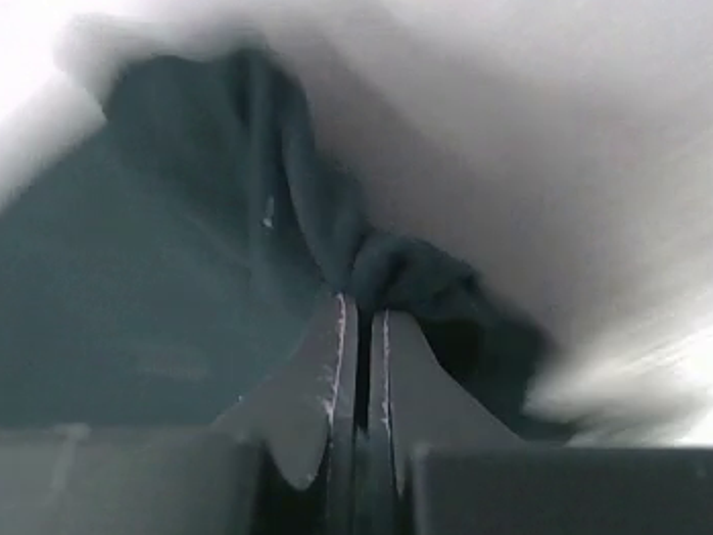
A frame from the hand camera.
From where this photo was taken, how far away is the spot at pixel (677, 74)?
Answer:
~23.3 cm
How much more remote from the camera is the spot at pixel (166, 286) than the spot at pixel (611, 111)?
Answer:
~10.1 cm
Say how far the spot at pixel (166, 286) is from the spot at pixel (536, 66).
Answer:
~18.3 cm
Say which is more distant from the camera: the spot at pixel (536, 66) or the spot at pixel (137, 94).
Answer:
the spot at pixel (137, 94)
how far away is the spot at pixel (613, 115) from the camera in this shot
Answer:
~24.6 cm
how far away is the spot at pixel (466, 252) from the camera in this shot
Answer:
~28.5 cm
